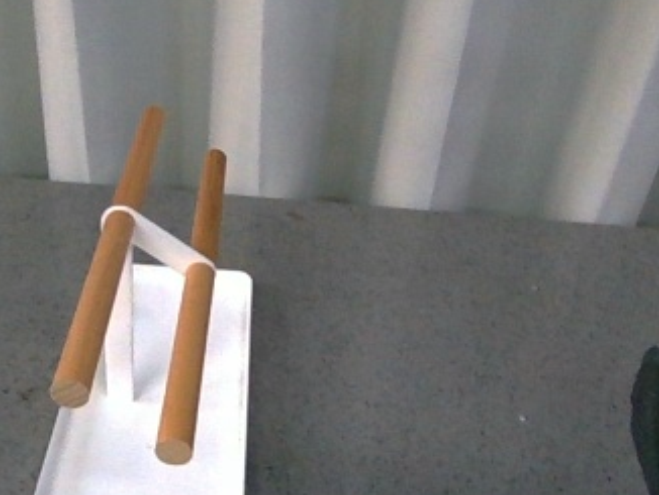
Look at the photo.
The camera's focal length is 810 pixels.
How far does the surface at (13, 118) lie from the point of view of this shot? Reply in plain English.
The distance between the lens and the surface at (13, 118) is 26.8 inches.
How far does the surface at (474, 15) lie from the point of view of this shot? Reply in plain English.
The distance between the lens and the surface at (474, 15) is 23.8 inches.
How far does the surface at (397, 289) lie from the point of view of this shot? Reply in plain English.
The distance between the lens and the surface at (397, 289) is 23.4 inches.
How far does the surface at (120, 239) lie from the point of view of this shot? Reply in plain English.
The distance between the lens and the surface at (120, 239) is 14.2 inches.
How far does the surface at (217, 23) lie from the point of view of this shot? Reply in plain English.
The distance between the lens and the surface at (217, 23) is 24.0 inches.
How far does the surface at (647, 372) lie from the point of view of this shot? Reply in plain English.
The distance between the lens and the surface at (647, 372) is 4.1 inches.
